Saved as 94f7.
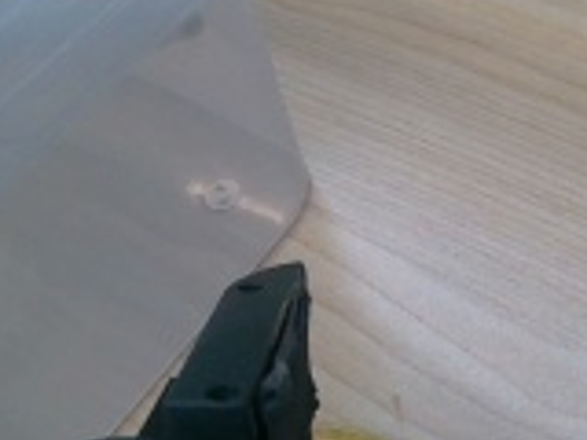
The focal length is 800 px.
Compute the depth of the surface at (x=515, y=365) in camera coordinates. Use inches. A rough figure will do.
8 inches
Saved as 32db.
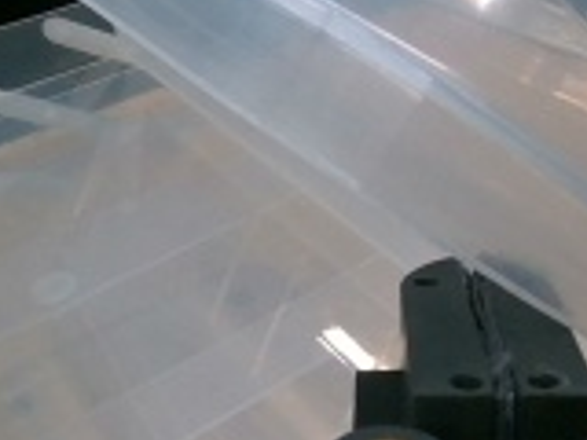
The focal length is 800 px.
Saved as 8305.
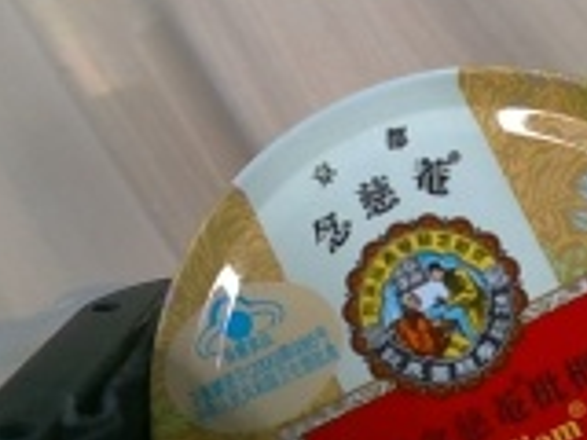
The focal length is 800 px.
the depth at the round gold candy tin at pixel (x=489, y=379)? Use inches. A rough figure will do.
3 inches
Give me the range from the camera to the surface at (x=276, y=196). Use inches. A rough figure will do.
3 inches
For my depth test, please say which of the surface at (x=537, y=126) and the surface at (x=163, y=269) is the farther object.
the surface at (x=163, y=269)
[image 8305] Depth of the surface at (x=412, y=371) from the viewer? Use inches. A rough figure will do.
3 inches
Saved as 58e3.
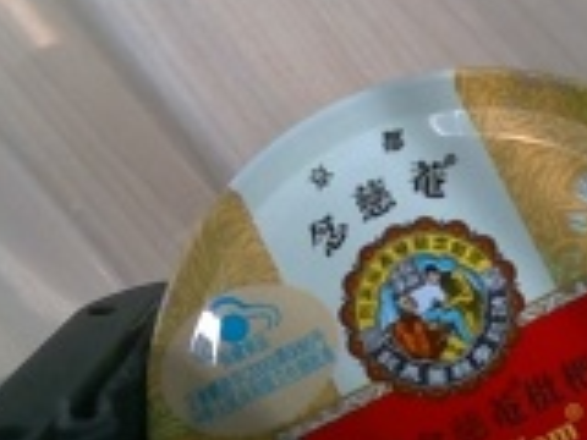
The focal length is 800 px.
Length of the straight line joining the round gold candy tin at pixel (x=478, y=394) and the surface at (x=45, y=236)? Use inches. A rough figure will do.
4 inches
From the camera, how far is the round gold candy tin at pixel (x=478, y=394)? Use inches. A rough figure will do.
3 inches
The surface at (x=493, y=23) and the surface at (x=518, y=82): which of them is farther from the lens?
the surface at (x=493, y=23)
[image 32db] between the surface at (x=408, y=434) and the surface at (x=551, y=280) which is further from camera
the surface at (x=551, y=280)
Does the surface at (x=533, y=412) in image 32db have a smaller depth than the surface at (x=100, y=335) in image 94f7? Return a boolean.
true
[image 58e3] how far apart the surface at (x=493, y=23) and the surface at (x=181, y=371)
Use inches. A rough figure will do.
4 inches
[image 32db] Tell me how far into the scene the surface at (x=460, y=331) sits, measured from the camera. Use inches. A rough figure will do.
4 inches
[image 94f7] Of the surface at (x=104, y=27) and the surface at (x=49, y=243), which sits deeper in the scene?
the surface at (x=49, y=243)
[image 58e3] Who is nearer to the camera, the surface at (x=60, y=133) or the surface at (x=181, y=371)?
the surface at (x=181, y=371)
